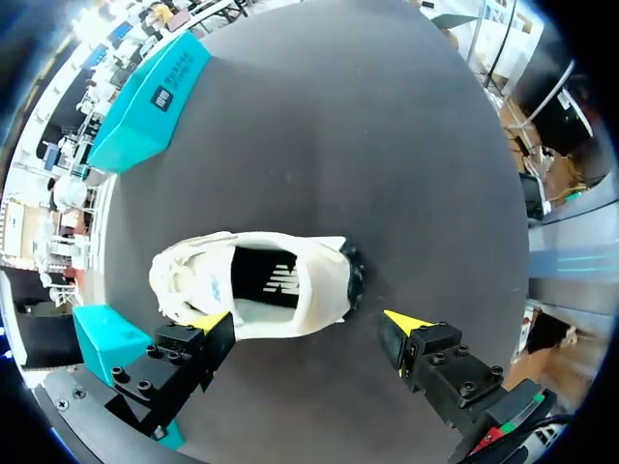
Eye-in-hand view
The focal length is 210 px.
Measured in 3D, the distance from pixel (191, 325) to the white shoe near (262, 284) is 0.13 m.
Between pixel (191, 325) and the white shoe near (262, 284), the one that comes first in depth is pixel (191, 325).
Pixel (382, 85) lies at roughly 0.24 m from the camera.
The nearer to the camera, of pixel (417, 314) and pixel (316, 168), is pixel (417, 314).
